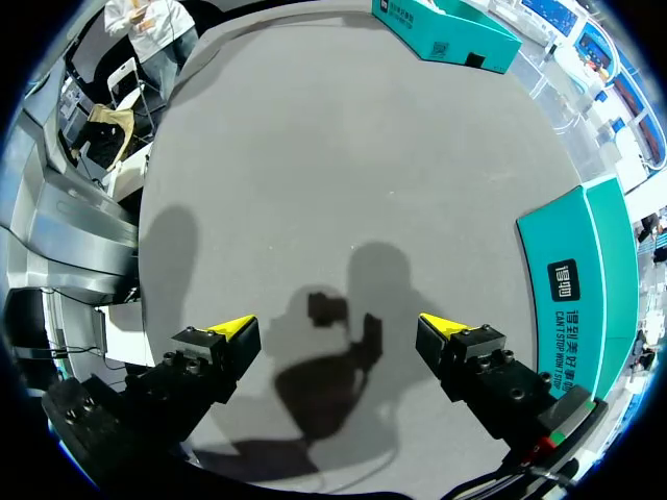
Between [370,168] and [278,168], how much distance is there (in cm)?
12.5

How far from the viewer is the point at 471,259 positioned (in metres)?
0.25

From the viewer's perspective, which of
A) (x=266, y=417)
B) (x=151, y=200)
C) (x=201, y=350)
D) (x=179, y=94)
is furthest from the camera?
(x=179, y=94)

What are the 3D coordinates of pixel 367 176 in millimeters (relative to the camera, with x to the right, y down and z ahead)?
(38, -83, 281)

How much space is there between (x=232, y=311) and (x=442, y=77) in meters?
0.57

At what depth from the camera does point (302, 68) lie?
343 mm

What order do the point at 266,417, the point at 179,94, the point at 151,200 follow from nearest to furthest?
1. the point at 266,417
2. the point at 151,200
3. the point at 179,94

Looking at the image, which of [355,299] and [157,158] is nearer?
[355,299]

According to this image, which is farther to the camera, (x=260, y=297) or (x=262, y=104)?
(x=262, y=104)

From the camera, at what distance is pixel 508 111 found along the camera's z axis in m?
0.32

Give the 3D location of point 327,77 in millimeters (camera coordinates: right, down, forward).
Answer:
(-20, -303, 333)

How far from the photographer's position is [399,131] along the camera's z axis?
0.978ft

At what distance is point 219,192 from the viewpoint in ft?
0.92

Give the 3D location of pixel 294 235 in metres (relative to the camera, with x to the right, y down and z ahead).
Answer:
(-0.053, -0.005, 0.265)

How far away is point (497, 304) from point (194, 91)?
0.72 metres

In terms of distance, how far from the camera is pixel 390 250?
0.26m

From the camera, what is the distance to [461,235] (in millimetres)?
260

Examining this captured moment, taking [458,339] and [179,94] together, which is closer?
[458,339]

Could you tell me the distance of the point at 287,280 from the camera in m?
0.25

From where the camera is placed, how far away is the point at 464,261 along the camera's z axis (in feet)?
0.83

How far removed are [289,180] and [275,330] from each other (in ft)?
0.63

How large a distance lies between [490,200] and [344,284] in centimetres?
24.7

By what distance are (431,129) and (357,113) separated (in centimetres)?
12.1
